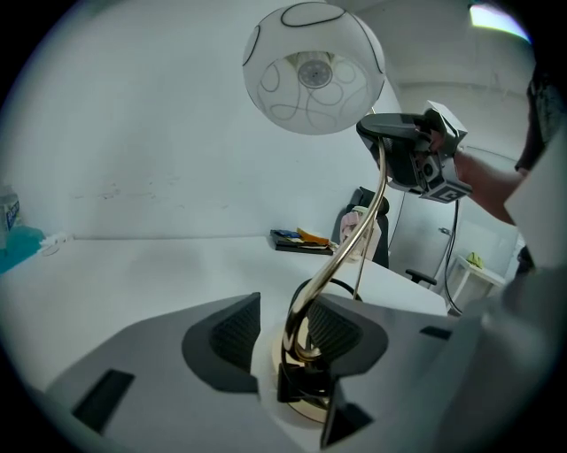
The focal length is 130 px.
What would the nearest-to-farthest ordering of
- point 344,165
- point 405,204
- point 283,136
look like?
1. point 283,136
2. point 344,165
3. point 405,204

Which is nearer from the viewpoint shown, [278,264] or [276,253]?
[278,264]

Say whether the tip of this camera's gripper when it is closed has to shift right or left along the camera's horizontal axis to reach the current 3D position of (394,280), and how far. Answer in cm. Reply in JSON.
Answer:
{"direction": "right", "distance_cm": 33.5}

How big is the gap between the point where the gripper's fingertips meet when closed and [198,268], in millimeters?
238

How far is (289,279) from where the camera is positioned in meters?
0.28

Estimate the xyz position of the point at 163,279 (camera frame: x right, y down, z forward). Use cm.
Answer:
(-22.4, 9.7, 18.9)

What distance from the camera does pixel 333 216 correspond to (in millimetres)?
752

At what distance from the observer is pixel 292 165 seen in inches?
19.88

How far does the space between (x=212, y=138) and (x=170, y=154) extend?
127 mm

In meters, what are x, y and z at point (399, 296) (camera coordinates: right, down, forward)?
(0.286, 0.175, 0.250)

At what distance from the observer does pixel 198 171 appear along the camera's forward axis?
33.5 centimetres

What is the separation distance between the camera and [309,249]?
43.3 cm

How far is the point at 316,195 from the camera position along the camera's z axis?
62.4 cm

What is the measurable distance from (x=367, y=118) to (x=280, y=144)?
369 mm

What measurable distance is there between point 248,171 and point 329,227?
1.797ft

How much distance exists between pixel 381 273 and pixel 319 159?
529 mm

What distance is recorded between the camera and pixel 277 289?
0.800ft

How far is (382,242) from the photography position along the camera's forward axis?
0.87 m

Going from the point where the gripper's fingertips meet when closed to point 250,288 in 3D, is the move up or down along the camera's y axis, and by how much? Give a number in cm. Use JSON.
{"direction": "down", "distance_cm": 6.2}

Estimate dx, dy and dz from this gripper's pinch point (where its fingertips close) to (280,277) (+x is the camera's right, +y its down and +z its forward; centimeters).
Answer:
(-1.7, 5.8, 17.5)

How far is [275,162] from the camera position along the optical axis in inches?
18.20

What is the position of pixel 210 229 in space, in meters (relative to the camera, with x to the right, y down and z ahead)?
(-0.241, 0.008, 0.405)

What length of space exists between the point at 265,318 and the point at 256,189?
0.39 m

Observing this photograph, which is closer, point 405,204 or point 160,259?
point 160,259

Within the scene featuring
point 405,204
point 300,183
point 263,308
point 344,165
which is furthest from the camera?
point 405,204

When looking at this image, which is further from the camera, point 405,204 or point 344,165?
point 405,204

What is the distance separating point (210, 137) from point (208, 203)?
7.81 inches
